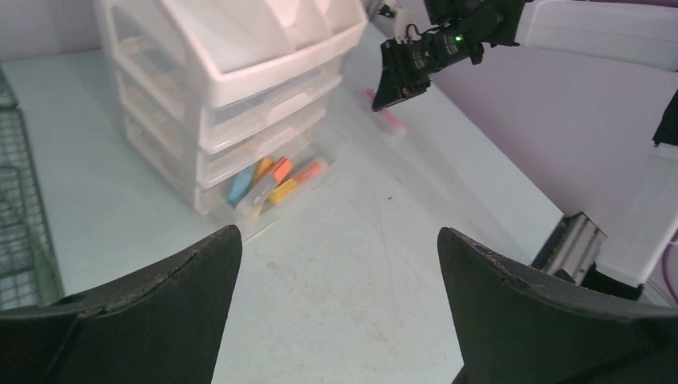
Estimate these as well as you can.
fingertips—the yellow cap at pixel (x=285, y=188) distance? 350mm
